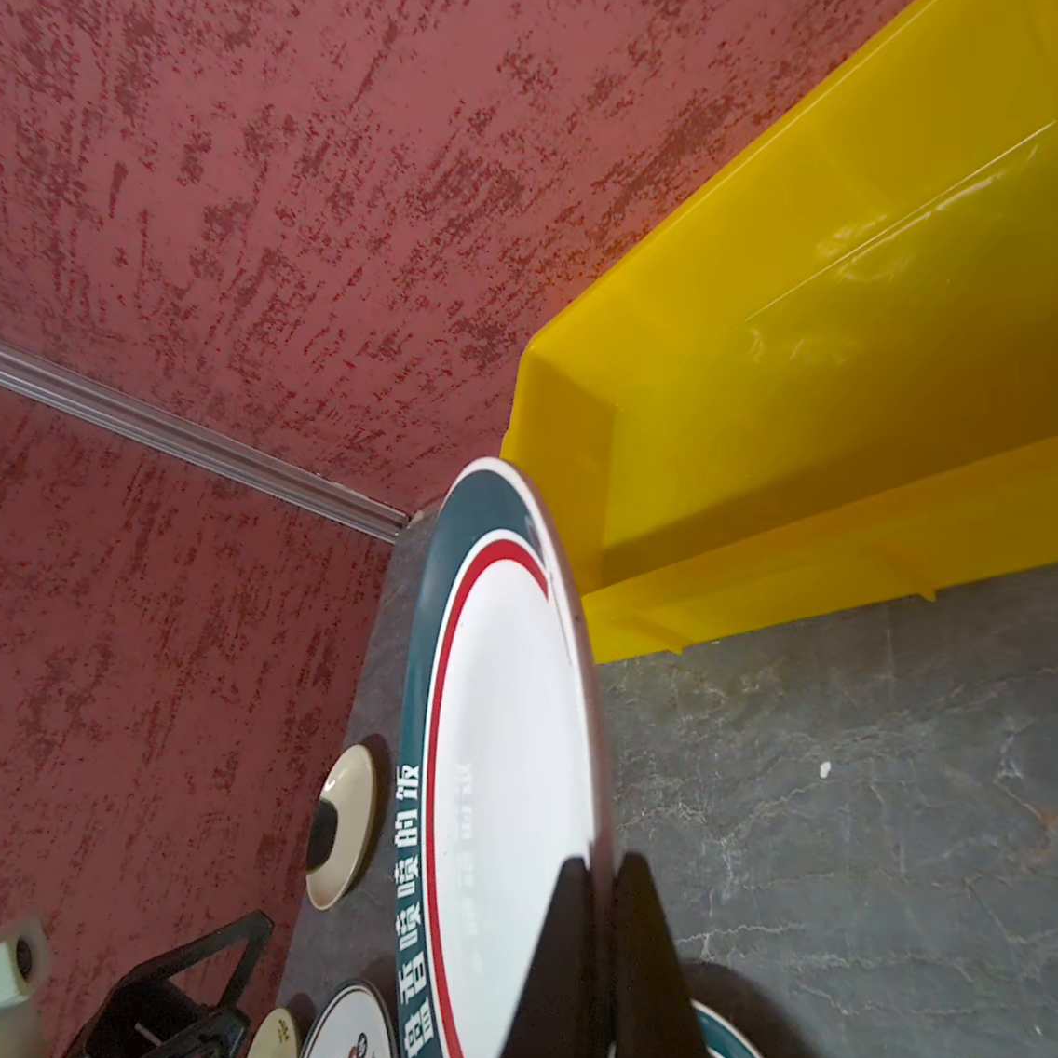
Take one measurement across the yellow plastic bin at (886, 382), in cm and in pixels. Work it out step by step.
Physical size ≈ 24.4 cm
Edge pixels: (791, 111), (912, 592)
Size in pixels = √((912 - 791)² + (592 - 111)²) = 496 px
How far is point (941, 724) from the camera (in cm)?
27.4
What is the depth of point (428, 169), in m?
0.406
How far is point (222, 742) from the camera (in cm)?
75.2
